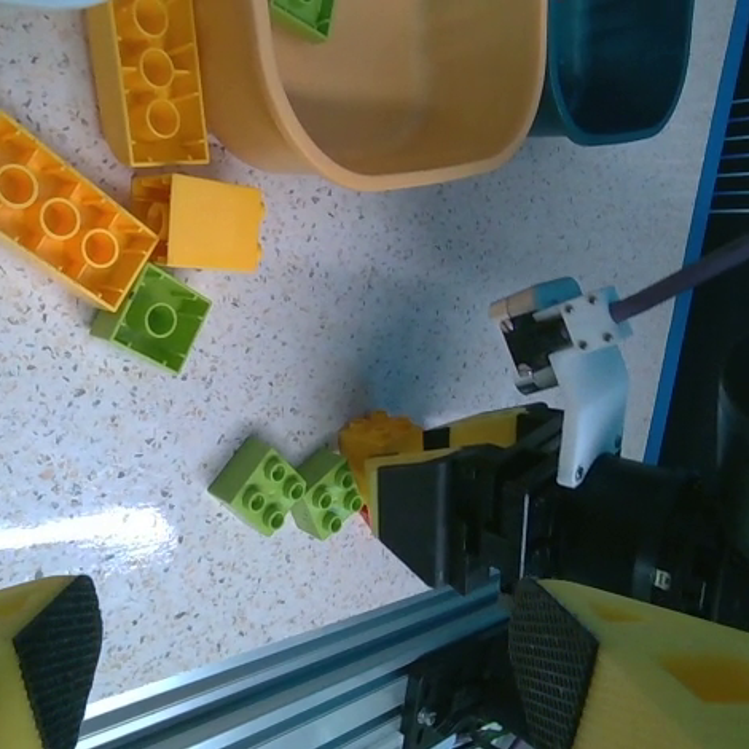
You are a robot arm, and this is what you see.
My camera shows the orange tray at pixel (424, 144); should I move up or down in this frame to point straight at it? Up, toward the orange tray.
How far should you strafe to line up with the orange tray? Probably 5.5 centimeters right.
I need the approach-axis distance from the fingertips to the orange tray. 24.8 centimeters more.
